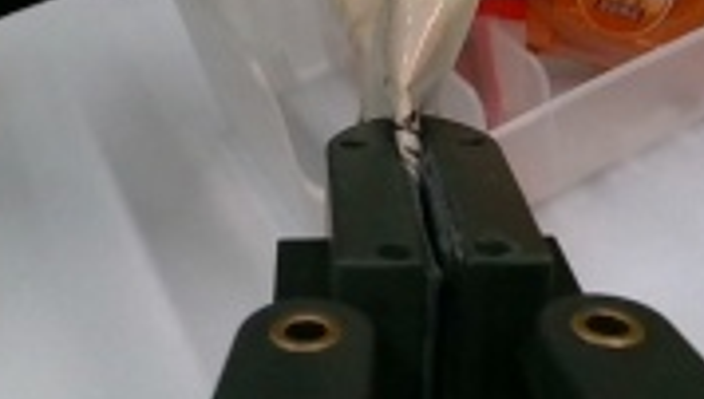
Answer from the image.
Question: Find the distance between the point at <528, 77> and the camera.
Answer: About 26.9 cm

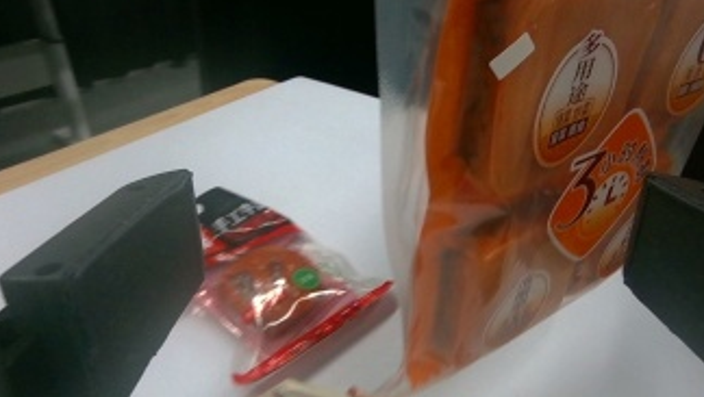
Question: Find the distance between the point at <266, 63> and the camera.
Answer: About 145.8 cm

